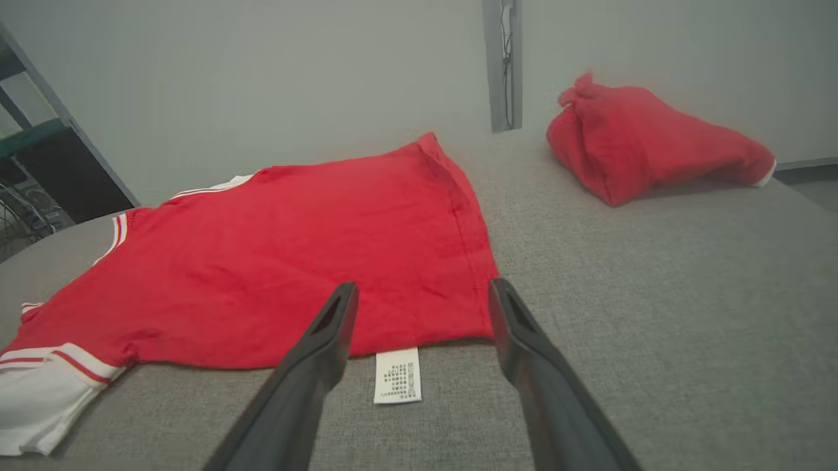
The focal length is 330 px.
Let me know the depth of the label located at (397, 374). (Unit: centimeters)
17.9 cm
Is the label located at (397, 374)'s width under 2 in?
yes
